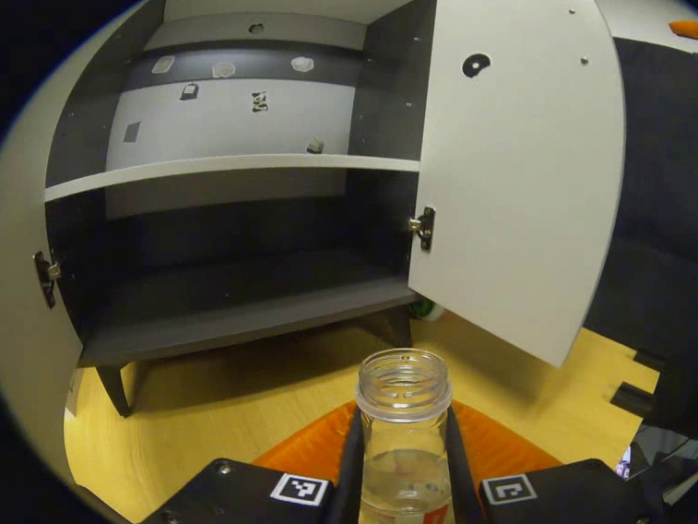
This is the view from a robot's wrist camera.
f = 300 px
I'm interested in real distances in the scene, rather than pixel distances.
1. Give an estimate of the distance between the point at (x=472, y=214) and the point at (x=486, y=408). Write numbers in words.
twenty-six centimetres
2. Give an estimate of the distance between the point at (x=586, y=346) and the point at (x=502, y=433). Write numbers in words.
forty-five centimetres
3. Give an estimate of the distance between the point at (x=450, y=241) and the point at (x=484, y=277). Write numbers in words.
six centimetres
